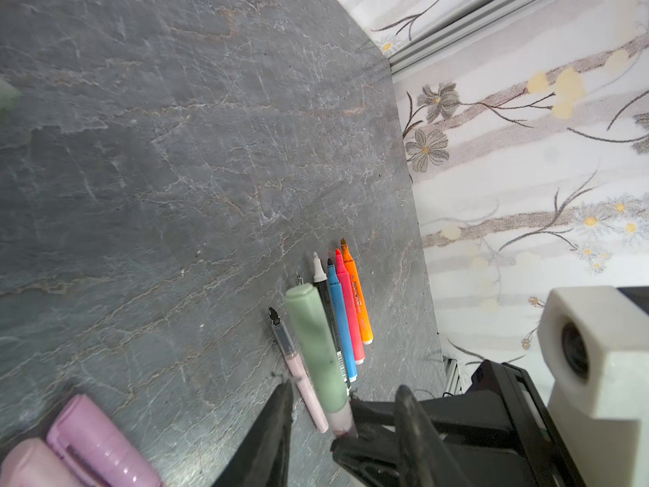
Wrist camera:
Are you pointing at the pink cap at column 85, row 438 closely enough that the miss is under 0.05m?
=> No.
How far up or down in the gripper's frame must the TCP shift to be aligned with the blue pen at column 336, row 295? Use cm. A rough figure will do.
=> 8cm down.
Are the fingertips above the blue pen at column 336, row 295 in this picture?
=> No.
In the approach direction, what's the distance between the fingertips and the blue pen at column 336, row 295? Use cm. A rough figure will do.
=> 16cm.
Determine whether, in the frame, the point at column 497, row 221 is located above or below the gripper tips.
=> Above.
